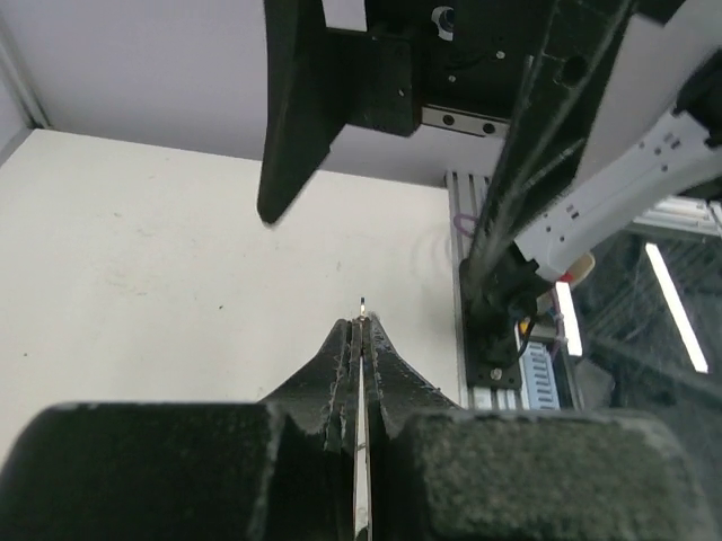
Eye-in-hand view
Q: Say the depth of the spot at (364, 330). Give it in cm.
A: 12.7 cm
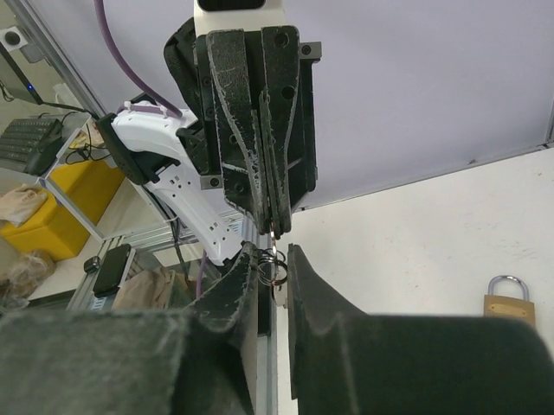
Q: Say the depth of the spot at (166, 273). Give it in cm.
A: 114.1 cm
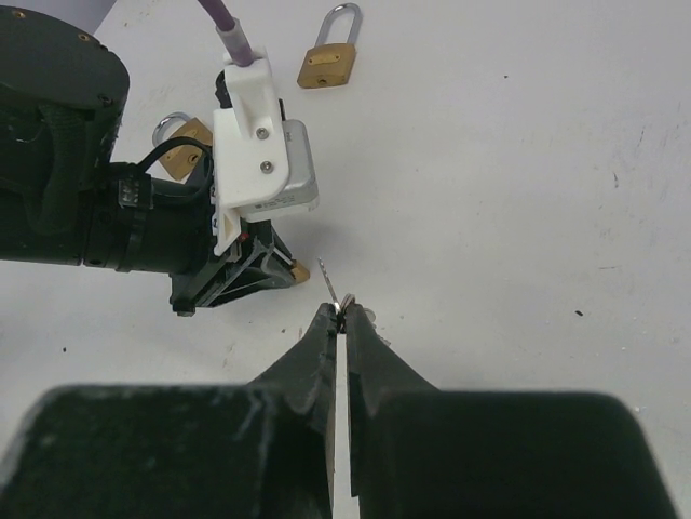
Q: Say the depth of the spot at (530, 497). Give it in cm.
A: 3.0 cm
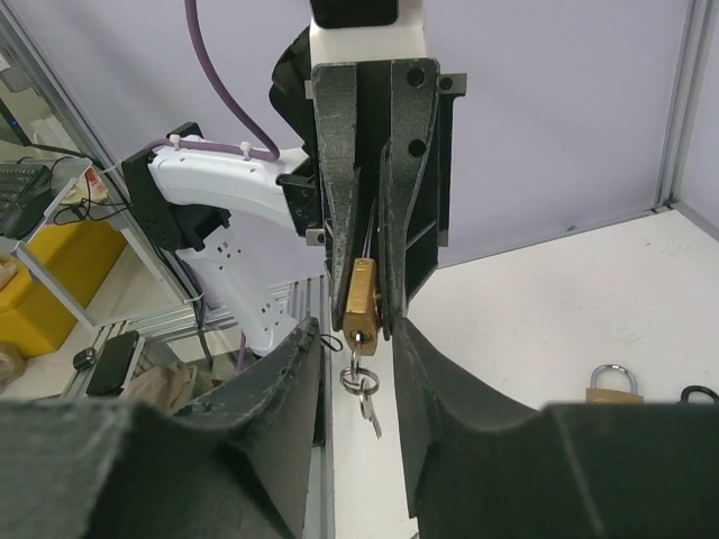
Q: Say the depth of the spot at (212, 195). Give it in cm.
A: 42.2 cm
